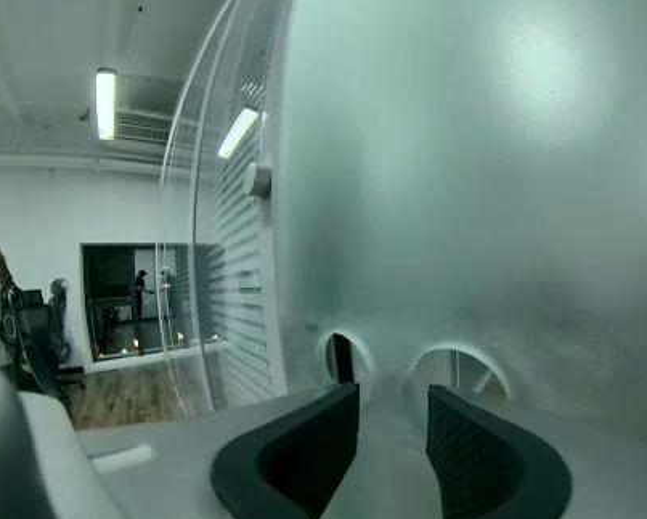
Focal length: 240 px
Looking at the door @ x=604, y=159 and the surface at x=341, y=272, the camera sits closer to the door @ x=604, y=159.
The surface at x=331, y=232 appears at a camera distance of 6 inches.
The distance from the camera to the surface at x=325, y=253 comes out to 6 inches.
